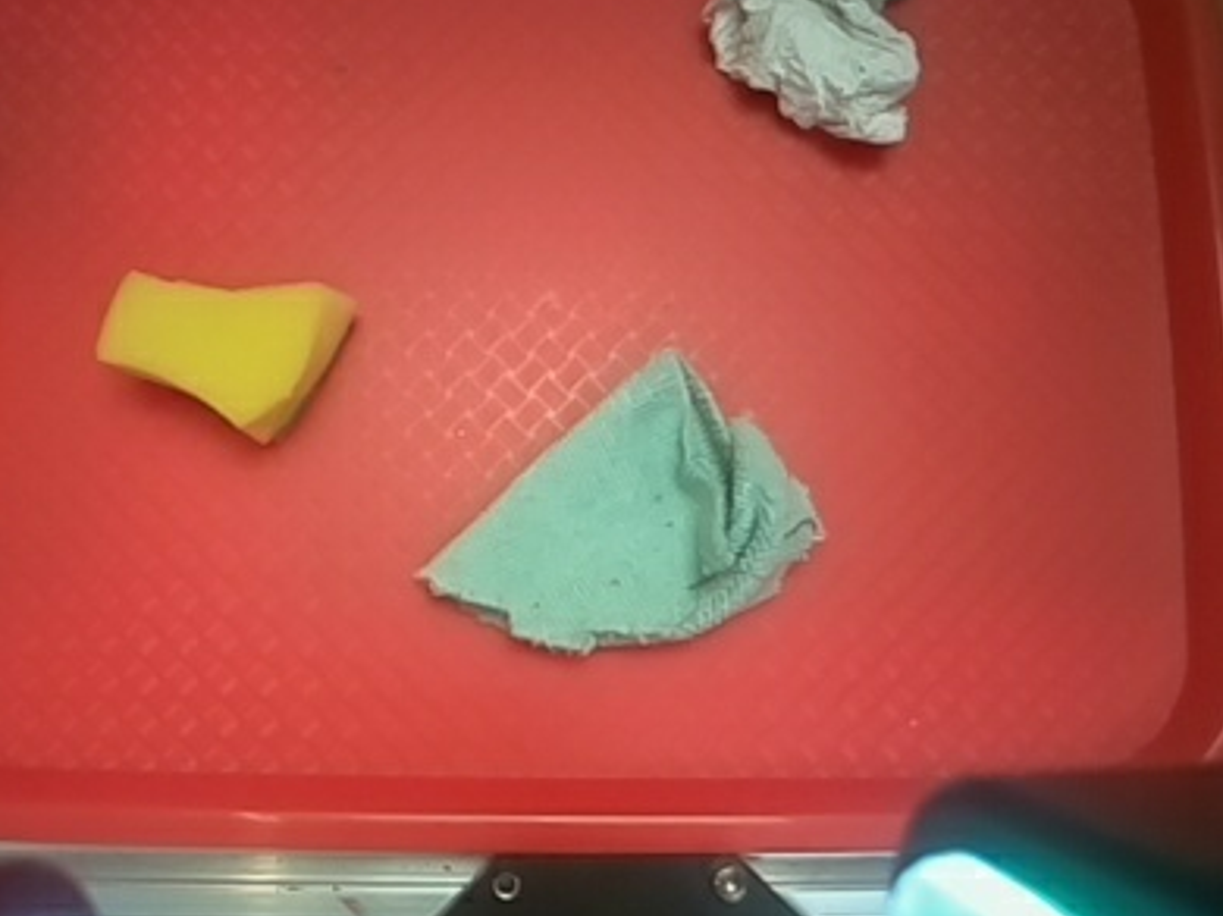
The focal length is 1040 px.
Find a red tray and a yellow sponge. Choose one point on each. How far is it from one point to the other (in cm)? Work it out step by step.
Red tray: pixel (512, 801), depth ≈ 28.1 cm
Yellow sponge: pixel (227, 346), depth ≈ 26.6 cm
Gap across the image ≈ 14.1 cm
Depth gap = 28.1 - 26.6 = 1.5 cm
Total distance = √(gap across the image² + depth gap²) = √(14.1² + 1.5²) = 14.2 cm
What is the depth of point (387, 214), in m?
0.300
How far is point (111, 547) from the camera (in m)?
0.290
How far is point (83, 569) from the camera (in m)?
0.289
